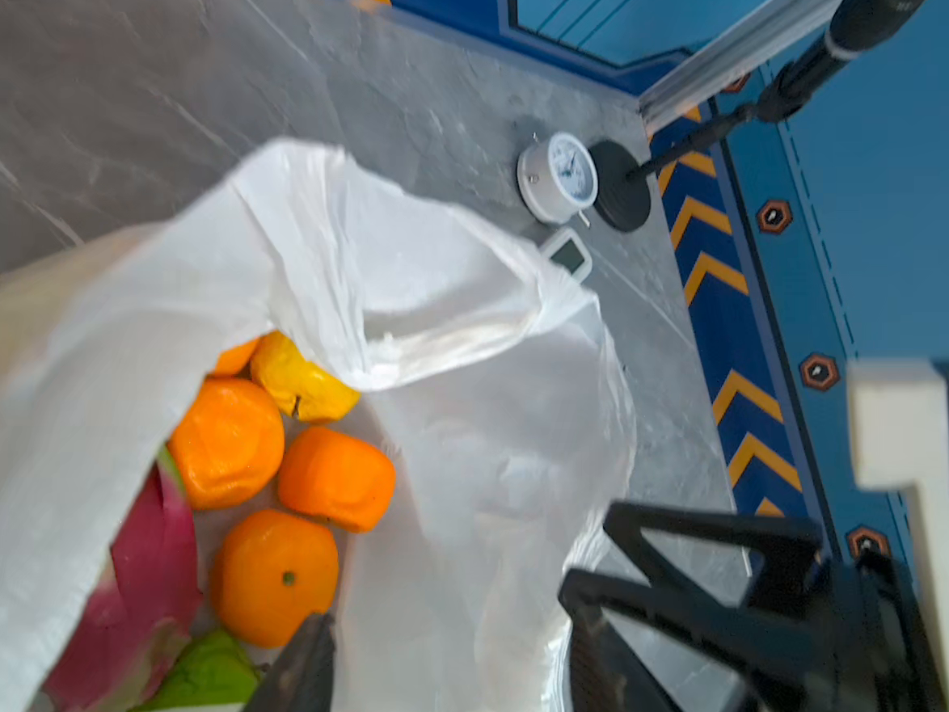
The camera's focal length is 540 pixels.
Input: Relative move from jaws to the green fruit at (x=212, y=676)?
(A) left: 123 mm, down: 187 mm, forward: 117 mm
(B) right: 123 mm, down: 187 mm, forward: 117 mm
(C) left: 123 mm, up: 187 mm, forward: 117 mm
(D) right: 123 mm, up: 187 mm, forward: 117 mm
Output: (A)
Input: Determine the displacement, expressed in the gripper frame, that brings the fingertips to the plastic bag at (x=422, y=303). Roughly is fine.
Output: left: 10 mm, up: 2 mm, forward: 133 mm
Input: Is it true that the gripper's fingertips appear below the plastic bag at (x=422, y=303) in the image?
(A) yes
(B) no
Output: (A)
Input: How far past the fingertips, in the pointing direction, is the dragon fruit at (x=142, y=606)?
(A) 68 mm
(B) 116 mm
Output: (B)
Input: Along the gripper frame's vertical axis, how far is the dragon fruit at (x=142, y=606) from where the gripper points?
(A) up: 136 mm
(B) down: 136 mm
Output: (B)
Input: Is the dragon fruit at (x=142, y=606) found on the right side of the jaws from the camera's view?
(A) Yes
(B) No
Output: (B)
